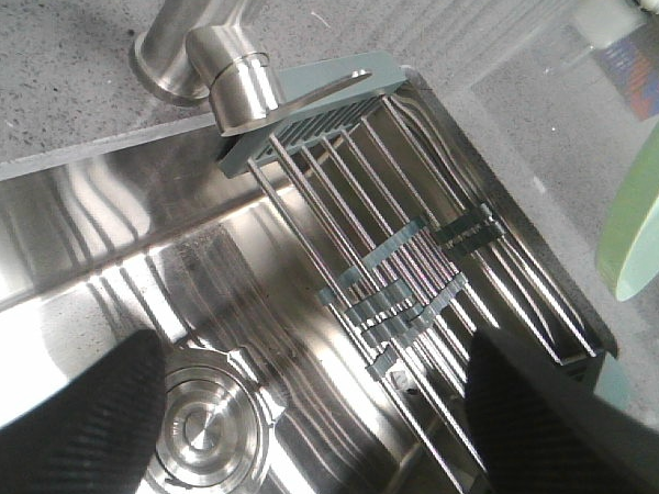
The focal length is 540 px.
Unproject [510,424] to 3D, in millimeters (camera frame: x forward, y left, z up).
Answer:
(101, -32, -32)

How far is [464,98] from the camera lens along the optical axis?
1.946ft

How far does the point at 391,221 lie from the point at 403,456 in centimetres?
24.6

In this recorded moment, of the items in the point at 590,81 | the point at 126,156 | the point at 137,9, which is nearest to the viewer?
the point at 126,156

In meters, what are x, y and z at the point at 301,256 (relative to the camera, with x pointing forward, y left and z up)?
(0.599, 0.031, -0.011)

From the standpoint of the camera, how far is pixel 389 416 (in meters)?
0.589

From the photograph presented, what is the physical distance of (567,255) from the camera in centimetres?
56.4

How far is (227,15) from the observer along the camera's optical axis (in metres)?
0.287

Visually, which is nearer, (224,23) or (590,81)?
(224,23)

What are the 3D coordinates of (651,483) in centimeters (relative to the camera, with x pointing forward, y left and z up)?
(6.5, -3.7, -2.7)

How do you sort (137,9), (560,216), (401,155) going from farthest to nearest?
(560,216)
(401,155)
(137,9)

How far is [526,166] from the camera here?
0.607m

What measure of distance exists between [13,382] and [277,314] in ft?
0.783

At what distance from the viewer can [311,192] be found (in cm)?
40.5

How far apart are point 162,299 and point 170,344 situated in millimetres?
41

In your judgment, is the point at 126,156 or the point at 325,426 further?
the point at 325,426

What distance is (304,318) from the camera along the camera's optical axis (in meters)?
0.570

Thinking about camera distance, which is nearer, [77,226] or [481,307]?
[77,226]

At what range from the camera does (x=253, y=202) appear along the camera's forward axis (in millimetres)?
573

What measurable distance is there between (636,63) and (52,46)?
4.340ft

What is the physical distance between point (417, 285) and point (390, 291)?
5.24 inches

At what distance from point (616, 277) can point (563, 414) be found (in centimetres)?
25.5

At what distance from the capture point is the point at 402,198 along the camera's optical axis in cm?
55.8
